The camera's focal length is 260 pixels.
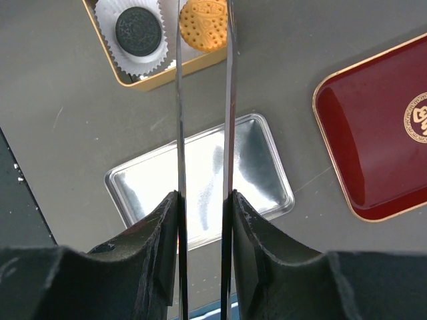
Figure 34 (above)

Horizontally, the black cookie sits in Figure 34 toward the left.
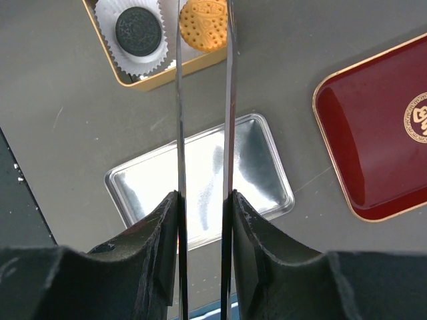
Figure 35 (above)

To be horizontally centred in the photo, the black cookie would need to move right.
